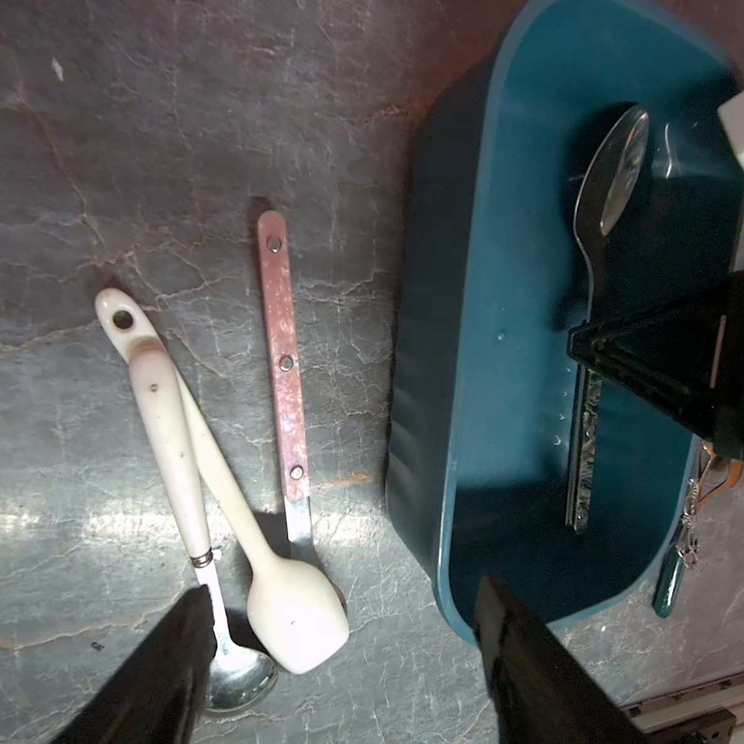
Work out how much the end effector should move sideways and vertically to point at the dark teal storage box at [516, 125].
Right 85 millimeters and up 96 millimeters

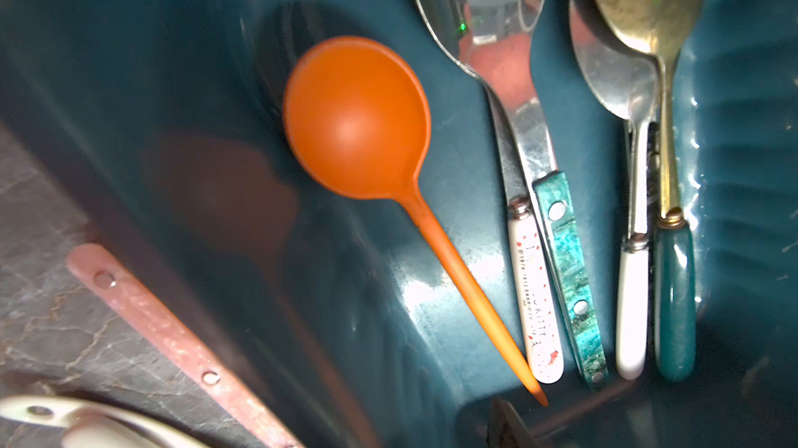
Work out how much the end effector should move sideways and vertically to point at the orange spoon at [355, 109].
Left 20 millimeters and up 82 millimeters

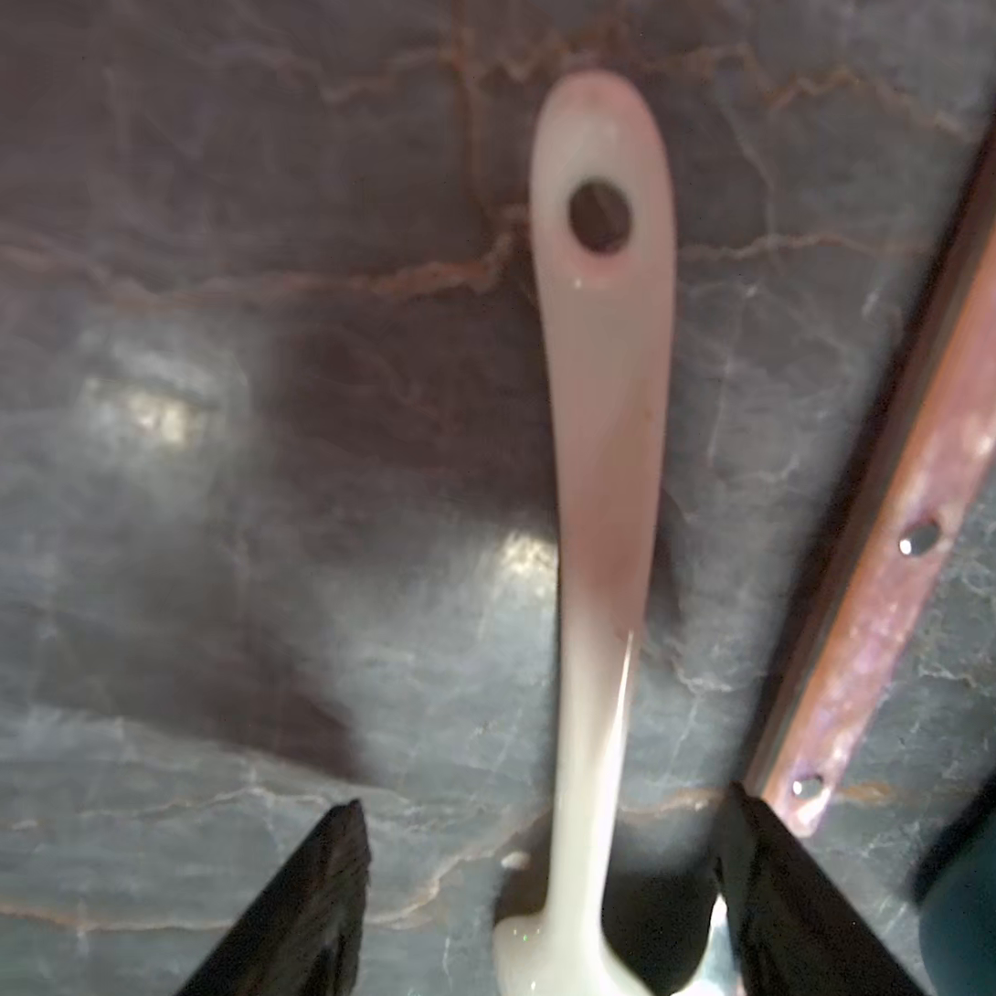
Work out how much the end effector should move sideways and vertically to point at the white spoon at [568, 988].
Right 4 millimeters and down 44 millimeters

